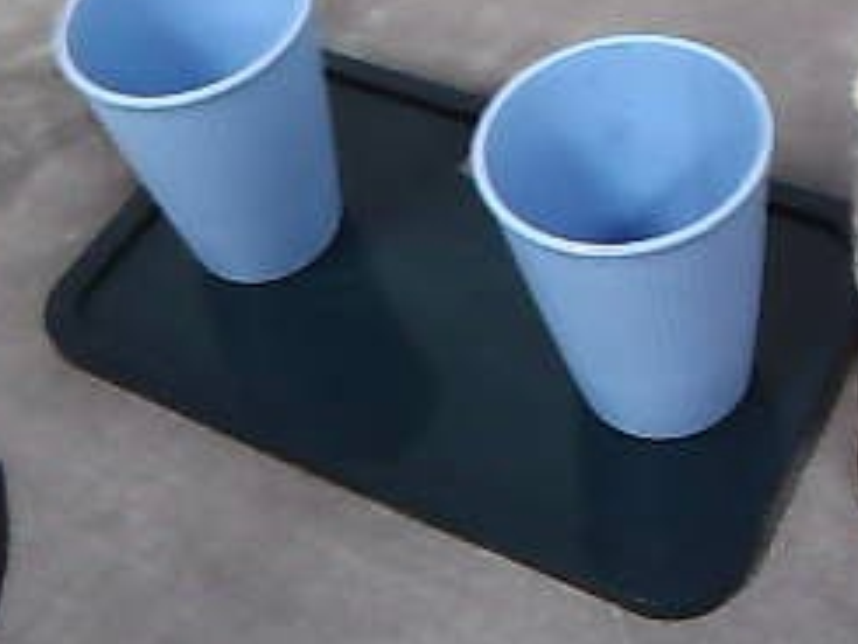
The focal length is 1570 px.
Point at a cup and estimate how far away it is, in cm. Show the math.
Pixel: (621, 148)
Edge pixels: (623, 36), (623, 432)
Apparent size = 432 - 36 = 396 px
True size ≈ 12.2 cm
Depth = focal length * true size / apparent size = 1570 * 12.2 / 396 = 48.4 cm
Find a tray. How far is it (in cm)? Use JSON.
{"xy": [397, 369], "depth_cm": 52.1}
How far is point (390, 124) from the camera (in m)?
0.601
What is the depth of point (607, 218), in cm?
49.8
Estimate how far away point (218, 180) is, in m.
0.509
